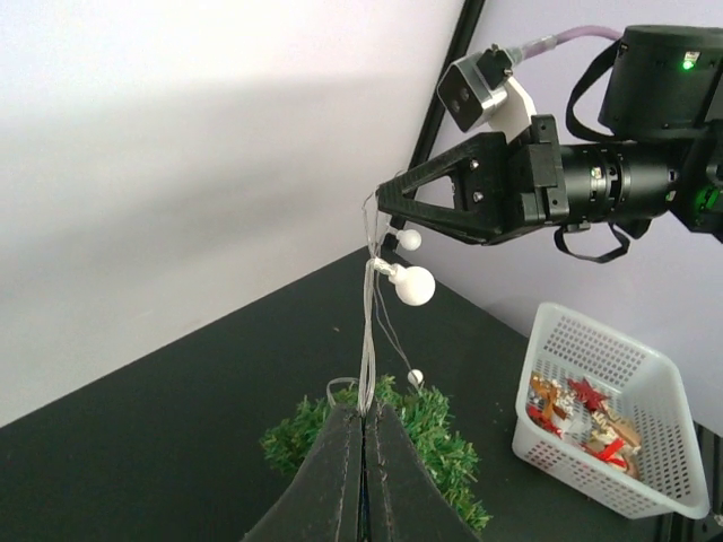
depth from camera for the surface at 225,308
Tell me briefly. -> The depth is 0.756 m.
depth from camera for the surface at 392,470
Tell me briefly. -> The depth is 0.064 m.
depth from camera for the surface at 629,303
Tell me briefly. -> The depth is 0.847 m.
